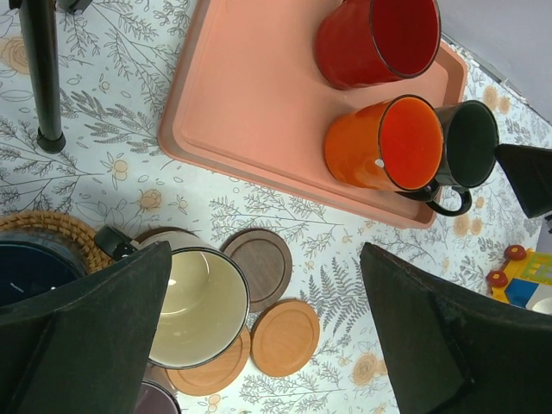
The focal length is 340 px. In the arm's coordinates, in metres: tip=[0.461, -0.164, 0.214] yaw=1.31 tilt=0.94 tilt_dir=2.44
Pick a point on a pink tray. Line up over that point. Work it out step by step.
Pink tray: at (252, 105)
Where the gripper would land: (166, 218)
Error right in the picture ≈ 0.077 m
Error up in the picture ≈ 0.107 m
Picture right, in the arm's axes = (cos(yaw), sin(yaw)) = (cos(1.31), sin(1.31)) = (0.258, 0.966)
Picture up, in the arm's axes = (-sin(yaw), cos(yaw)) = (-0.966, 0.258)
Move = error right × picture right + error up × picture up = 0.077 × (0.258, 0.966) + 0.107 × (-0.966, 0.258) = (-0.083, 0.102) m
Goal = tip + move = (0.461, -0.164) + (-0.083, 0.102) = (0.378, -0.062) m
Length of the move = √((-0.083)² + 0.102²) = 0.132 m
Lined up to begin with (within 0.02 m)? 0.132 ≥ 0.02, so no
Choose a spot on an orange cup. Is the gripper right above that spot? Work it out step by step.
Orange cup: at (398, 159)
Where the gripper would land: (166, 218)
Error right in the picture ≈ 0.213 m
Error up in the picture ≈ 0.058 m
Picture right, in the arm's axes = (cos(yaw), sin(yaw)) = (cos(1.31), sin(1.31)) = (0.258, 0.966)
Picture up, in the arm's axes = (-sin(yaw), cos(yaw)) = (-0.966, 0.258)
Move = error right × picture right + error up × picture up = 0.213 × (0.258, 0.966) + 0.058 × (-0.966, 0.258) = (-0.001, 0.221) m
Goal = tip + move = (0.461, -0.164) + (-0.001, 0.221) = (0.460, 0.057) m
Length of the move = √((-0.001)² + 0.221²) = 0.221 m
Lined up (within 0.02 m)? 0.221 ≥ 0.02, so no
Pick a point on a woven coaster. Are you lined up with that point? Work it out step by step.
Woven coaster: at (62, 223)
Where the gripper would land: (166, 218)
Error right in the picture ≈ -0.085 m
Error up in the picture ≈ -0.001 m
Picture right, in the arm's axes = (cos(yaw), sin(yaw)) = (cos(1.31), sin(1.31)) = (0.258, 0.966)
Picture up, in the arm's axes = (-sin(yaw), cos(yaw)) = (-0.966, 0.258)
Move = error right × picture right + error up × picture up = -0.085 × (0.258, 0.966) + (-0.001) × (-0.966, 0.258) = (-0.021, -0.082) m
Goal = tip + move = (0.461, -0.164) + (-0.021, -0.082) = (0.440, -0.246) m
Length of the move = √((-0.021)² + (-0.082)²) = 0.085 m
Lined up (within 0.02 m)? 0.085 ≥ 0.02, so no
